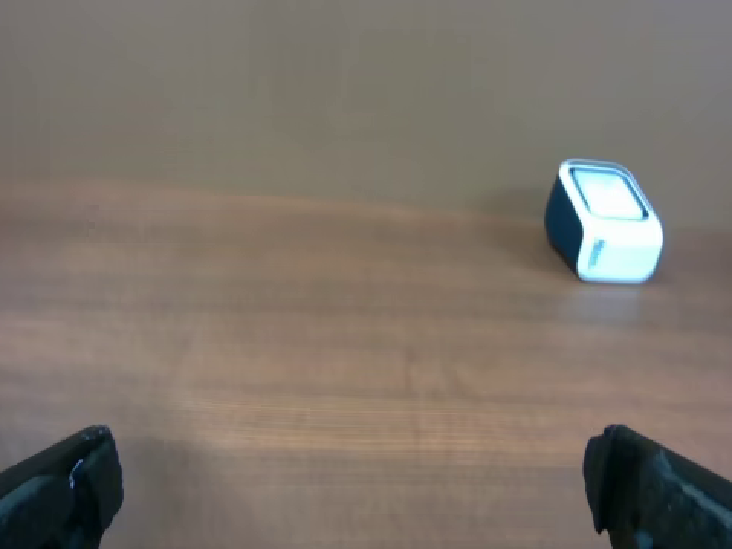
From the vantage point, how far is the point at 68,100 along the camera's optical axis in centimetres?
54.0

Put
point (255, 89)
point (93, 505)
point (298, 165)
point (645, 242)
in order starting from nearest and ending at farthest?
point (93, 505), point (645, 242), point (255, 89), point (298, 165)

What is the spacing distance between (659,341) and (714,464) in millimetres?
134

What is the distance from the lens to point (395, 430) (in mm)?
318

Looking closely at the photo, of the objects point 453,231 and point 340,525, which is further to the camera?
point 453,231

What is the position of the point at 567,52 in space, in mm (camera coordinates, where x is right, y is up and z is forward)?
(220, 242, 541)

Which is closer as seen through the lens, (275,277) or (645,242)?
(275,277)

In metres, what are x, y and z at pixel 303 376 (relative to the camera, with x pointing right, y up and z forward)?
(-0.044, -0.072, 0.350)

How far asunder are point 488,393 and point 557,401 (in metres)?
0.051

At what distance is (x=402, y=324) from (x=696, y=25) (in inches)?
18.28

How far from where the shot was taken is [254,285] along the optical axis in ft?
1.450

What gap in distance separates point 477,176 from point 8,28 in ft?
1.747

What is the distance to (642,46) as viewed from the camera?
0.541 metres

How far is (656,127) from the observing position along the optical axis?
592 mm

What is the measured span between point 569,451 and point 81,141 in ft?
1.922

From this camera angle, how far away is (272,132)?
0.571m

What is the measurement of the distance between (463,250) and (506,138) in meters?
0.153

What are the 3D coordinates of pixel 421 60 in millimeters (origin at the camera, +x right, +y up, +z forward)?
(59, 232, 538)

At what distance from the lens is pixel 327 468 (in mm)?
288

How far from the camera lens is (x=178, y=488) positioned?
265mm

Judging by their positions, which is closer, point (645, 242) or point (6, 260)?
point (6, 260)

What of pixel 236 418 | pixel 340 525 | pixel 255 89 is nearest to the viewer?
pixel 340 525

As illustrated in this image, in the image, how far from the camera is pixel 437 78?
550 mm
